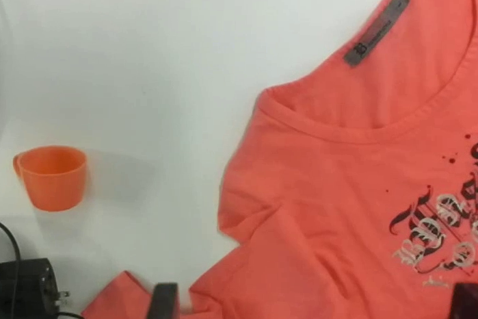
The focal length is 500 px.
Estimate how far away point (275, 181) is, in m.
0.452
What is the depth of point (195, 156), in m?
0.457
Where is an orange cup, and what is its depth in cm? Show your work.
Position in the image: (52, 179)
Edge pixels: (19, 179), (86, 179)
Apparent span = 86 - 19 = 67 px
Actual span ≈ 5.4 cm
Depth = focal length * actual span / apparent span = 500 * 5.4 / 67 = 40.3 cm
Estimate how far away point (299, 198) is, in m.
0.456
